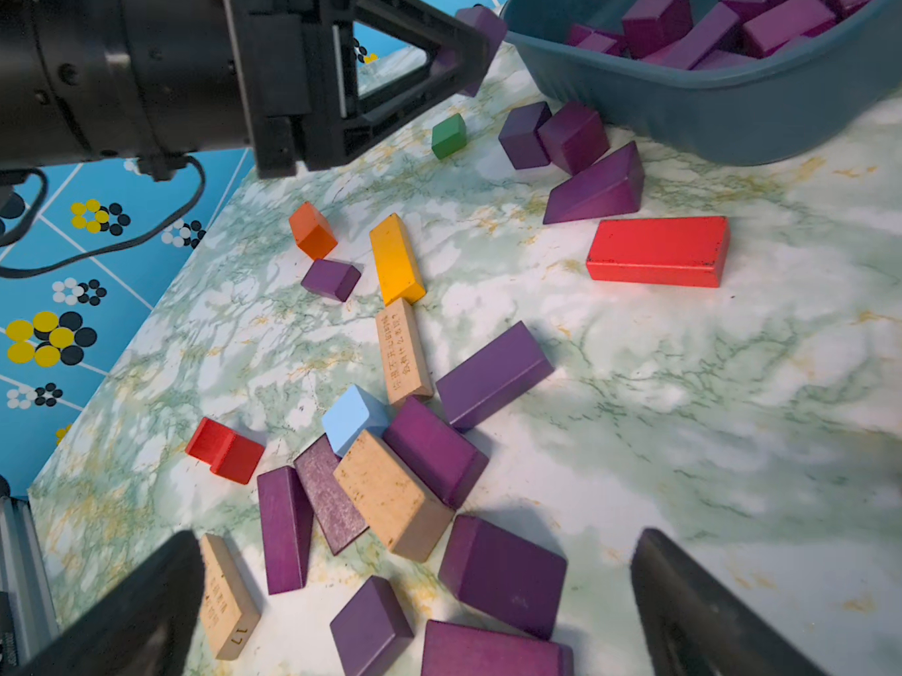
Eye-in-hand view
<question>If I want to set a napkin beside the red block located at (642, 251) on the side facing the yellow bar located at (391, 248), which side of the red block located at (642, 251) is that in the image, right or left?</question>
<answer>left</answer>
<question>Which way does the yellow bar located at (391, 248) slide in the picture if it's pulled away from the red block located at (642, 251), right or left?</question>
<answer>left</answer>
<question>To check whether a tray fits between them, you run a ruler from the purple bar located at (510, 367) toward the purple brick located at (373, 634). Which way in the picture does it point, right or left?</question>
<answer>left</answer>
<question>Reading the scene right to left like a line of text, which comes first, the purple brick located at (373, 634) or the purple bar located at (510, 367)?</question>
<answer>the purple bar</answer>
